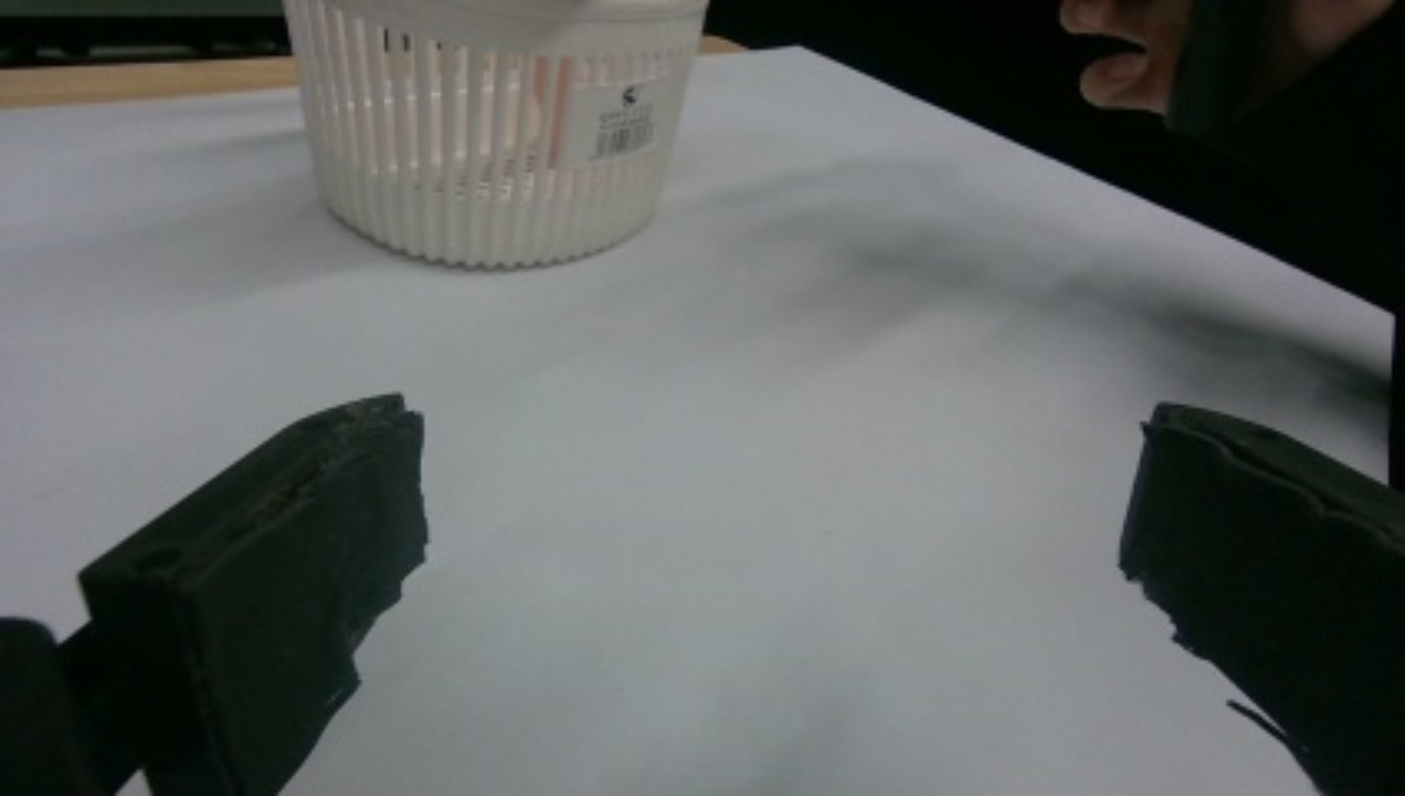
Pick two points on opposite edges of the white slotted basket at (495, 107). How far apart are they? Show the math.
True size ≈ 13.6 cm
Edge pixels: (309, 134), (674, 134)
Apparent size = 674 − 309 = 365 px
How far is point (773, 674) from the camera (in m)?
0.175
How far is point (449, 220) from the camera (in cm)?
25.9
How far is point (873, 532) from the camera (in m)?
0.218
